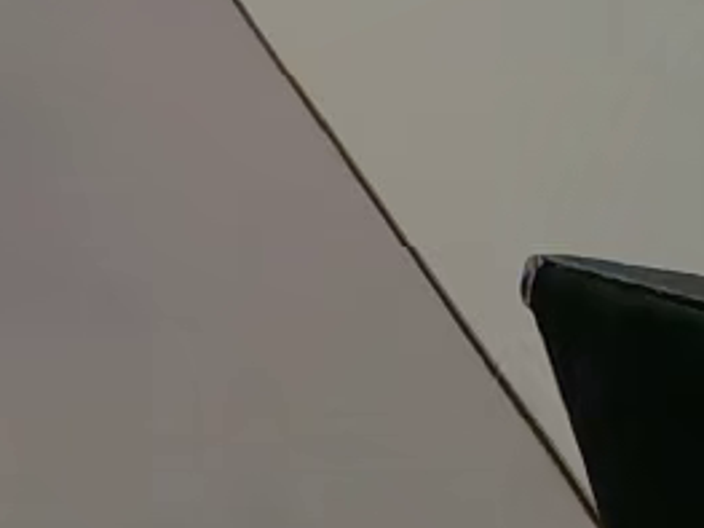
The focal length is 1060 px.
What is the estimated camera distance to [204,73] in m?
0.32

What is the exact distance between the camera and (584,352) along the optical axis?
98mm

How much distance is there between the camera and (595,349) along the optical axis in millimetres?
96

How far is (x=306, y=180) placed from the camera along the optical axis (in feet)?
1.00
